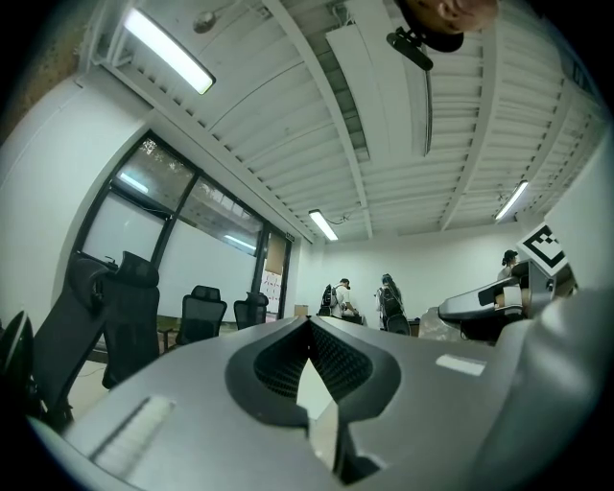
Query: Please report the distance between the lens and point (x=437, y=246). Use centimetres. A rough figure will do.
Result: 261 cm
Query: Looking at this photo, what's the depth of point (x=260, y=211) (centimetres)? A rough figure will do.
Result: 268 cm
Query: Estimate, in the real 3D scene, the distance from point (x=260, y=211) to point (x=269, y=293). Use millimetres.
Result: 1645 mm
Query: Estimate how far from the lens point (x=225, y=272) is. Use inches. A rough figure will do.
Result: 79 in
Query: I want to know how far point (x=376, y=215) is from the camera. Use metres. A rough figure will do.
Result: 2.82 m
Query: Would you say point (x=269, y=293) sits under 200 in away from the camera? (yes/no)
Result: yes
